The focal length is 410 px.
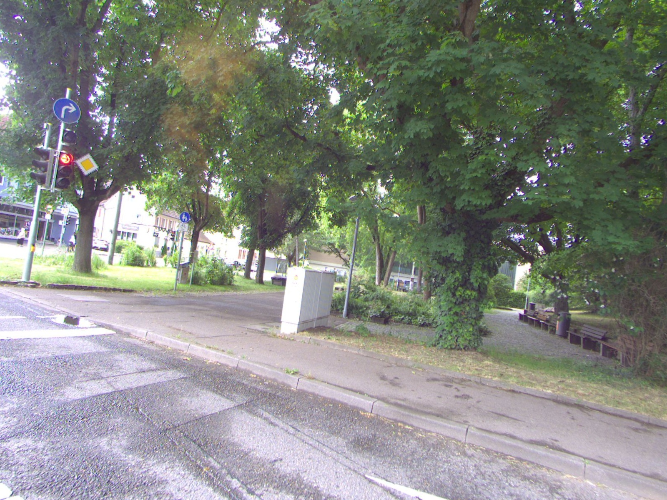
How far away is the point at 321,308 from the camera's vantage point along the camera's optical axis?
381 inches

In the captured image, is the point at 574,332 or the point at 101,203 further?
the point at 574,332

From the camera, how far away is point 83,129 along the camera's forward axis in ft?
46.6

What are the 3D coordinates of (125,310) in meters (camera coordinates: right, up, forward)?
(-4.63, -1.29, 9.01)

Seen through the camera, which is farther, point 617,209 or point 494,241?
point 494,241

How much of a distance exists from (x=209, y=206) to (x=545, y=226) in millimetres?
27994

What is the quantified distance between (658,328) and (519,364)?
240 centimetres

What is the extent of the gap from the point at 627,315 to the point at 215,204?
27.2 metres

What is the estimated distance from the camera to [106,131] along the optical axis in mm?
13812

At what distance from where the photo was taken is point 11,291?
9.24 metres

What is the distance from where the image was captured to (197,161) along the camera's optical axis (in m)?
12.7

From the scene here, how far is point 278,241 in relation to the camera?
27.1 metres

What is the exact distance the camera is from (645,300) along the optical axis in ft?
24.9

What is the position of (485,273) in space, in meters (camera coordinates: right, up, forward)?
(2.97, -0.45, 8.10)

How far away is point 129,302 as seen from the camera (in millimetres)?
10494

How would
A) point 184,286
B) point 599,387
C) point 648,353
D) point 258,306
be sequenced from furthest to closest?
point 184,286
point 258,306
point 648,353
point 599,387

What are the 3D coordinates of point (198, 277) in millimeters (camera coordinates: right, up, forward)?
(-6363, -1258, 19120)

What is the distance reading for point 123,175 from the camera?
46.3ft

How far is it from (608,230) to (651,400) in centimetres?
268

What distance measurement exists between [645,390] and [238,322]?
319 inches

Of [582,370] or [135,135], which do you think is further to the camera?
[135,135]

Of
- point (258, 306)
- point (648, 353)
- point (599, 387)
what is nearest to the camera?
point (599, 387)

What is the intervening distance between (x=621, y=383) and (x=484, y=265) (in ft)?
10.3
